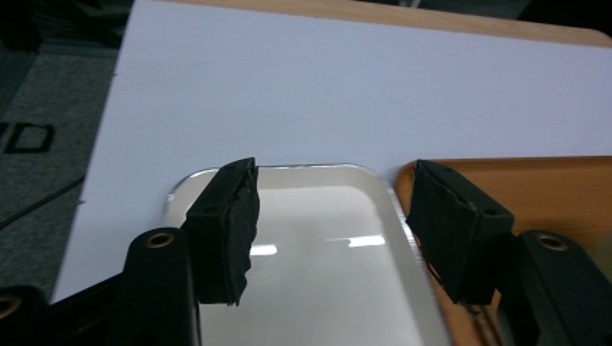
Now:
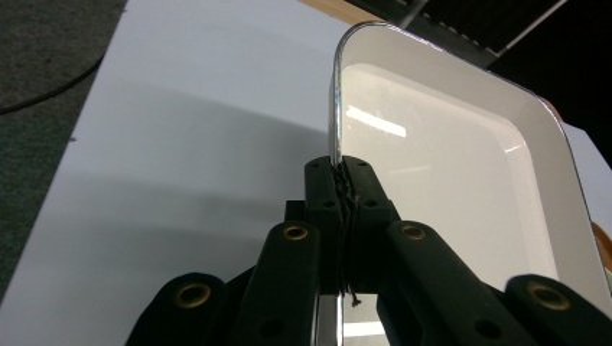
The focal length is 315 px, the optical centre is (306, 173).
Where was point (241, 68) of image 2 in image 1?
[230, 95]
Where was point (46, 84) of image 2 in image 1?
hidden
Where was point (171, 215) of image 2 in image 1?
hidden
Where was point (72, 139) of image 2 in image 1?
[83, 201]
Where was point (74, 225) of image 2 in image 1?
[91, 280]
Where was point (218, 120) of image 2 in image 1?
[213, 151]
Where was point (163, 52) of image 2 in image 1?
[154, 101]
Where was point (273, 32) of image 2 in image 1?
[257, 51]
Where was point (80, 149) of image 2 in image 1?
[89, 209]
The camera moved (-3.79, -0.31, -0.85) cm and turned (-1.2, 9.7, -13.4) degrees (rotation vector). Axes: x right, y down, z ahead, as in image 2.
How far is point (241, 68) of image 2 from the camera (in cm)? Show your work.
In image 1: (230, 95)
Lens distortion: small
With the camera's turn undone = (230, 95) rotated by (1.2, -9.7, 13.4) degrees = (193, 61)
Shift in x = 193 − 241 = -48 px
Pixels from centre = 193 − 306 = -113 px
Depth = (focal length × move right − pixels from centre × move ahead) ÷ shift = (315 × (-3.79) − (-113) × (-0.85)) ÷ (-48) = (-1193.85 − 96.05) ÷ (-48) = -1289.9 ÷ (-48) = 26.9 cm
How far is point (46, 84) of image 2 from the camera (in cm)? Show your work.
In image 1: hidden, so can't triangulate
Estimated depth ≈ 80.6 cm
